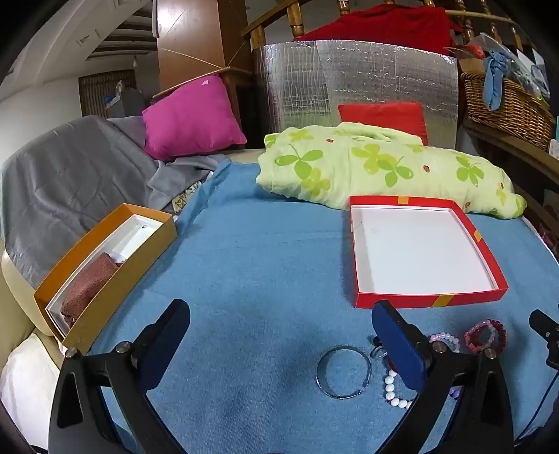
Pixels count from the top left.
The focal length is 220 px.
Let me check the distance from point 348,368 to point 217,292. Use mm. No need to be exact.
214 mm.

If I drew a straight line from point 257,249 to point 349,281, how long would it be (mm)? No need to be exact.
172 mm.

What's the camera's distance to point 217,292 (mm)? No need to be exact.
311 mm.

As seen in the photo, which lies farther from the camera: point 349,281 or point 420,337?
Point 349,281.

Please report the distance between the lens and point 139,116. Use mm. No need to be exact.
734 mm.

How much larger is the depth of point 405,192 than that of point 348,368 (mm)? No need to be exact.
221 mm.

